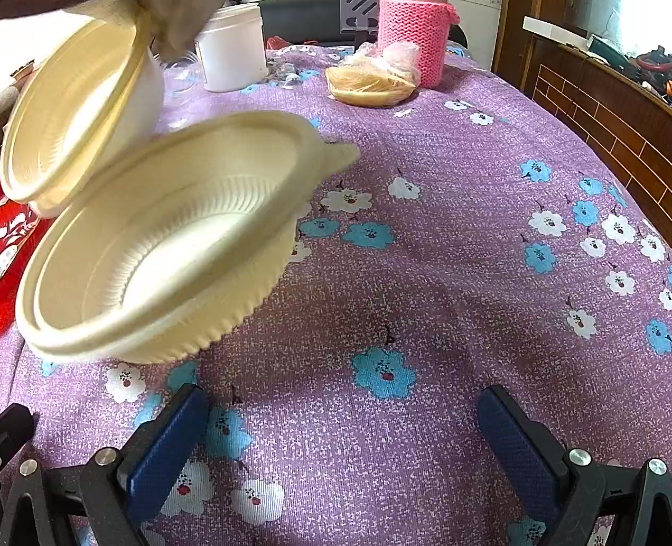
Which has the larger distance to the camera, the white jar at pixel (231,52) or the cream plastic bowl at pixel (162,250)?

The white jar.

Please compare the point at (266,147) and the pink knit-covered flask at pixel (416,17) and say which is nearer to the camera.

The point at (266,147).

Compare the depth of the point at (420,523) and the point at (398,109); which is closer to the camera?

The point at (420,523).

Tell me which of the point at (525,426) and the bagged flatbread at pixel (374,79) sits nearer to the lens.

The point at (525,426).

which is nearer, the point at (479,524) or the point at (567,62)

The point at (479,524).

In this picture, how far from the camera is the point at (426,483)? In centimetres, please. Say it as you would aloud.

Nine centimetres.

